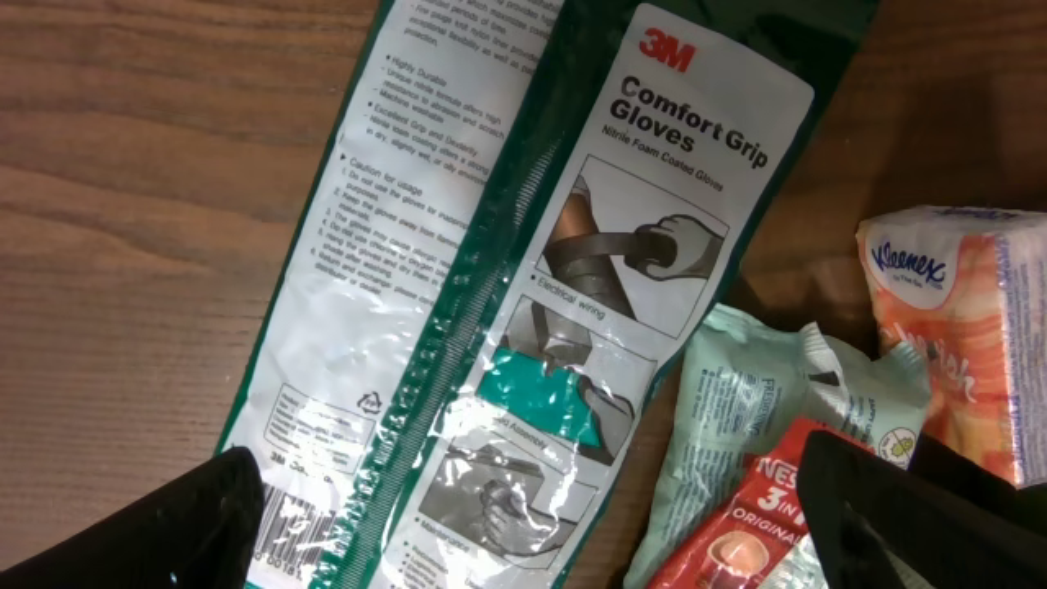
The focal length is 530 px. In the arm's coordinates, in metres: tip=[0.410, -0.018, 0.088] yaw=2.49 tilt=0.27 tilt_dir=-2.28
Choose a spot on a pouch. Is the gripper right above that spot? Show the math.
Pouch: pixel (769, 411)
Where the gripper would land: (516, 360)
Offset right in the image ≈ 0.081 m
Offset up in the image ≈ -0.014 m
Image right, in the arm's axes = (cos(yaw), sin(yaw)) = (cos(2.49), sin(2.49)) = (-0.795, 0.606)
Image up, in the arm's axes = (-sin(yaw), cos(yaw)) = (-0.606, -0.795)
Move = offset right × image right + offset up × image up = 0.081 × (-0.795, 0.606) + (-0.014) × (-0.606, -0.795) = (-0.056, 0.060) m
New position = tip + move = (0.410, -0.018) + (-0.056, 0.060) = (0.354, 0.042) m
Length of the move = √((-0.056)² + 0.060²) = 0.082 m
Lined up (within 0.02 m)? 0.082 ≥ 0.02, so no
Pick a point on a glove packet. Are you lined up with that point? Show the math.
Glove packet: pixel (540, 246)
Where the gripper would land: (516, 360)
Offset right in the image ≈ 0.008 m
Offset up in the image ≈ 0.037 m
Image right, in the arm's axes = (cos(yaw), sin(yaw)) = (cos(2.49), sin(2.49)) = (-0.795, 0.606)
Image up, in the arm's axes = (-sin(yaw), cos(yaw)) = (-0.606, -0.795)
Move = offset right × image right + offset up × image up = 0.008 × (-0.795, 0.606) + 0.037 × (-0.606, -0.795) = (-0.029, -0.025) m
New position = tip + move = (0.410, -0.018) + (-0.029, -0.025) = (0.381, -0.043) m
Length of the move = √((-0.029)² + (-0.025)²) = 0.038 m
Lined up (within 0.02 m)? 0.038 ≥ 0.02, so no
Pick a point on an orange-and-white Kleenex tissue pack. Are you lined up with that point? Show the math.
Orange-and-white Kleenex tissue pack: pixel (957, 346)
Where the gripper would land: (516, 360)
Offset right in the image ≈ 0.126 m
Offset up in the image ≈ 0.012 m
Image right, in the arm's axes = (cos(yaw), sin(yaw)) = (cos(2.49), sin(2.49)) = (-0.795, 0.606)
Image up, in the arm's axes = (-sin(yaw), cos(yaw)) = (-0.606, -0.795)
Move = offset right × image right + offset up × image up = 0.126 × (-0.795, 0.606) + 0.012 × (-0.606, -0.795) = (-0.107, 0.067) m
New position = tip + move = (0.410, -0.018) + (-0.107, 0.067) = (0.303, 0.049) m
Length of the move = √((-0.107)² + 0.067²) = 0.126 m
Lined up (within 0.02 m)? 0.126 ≥ 0.02, so no
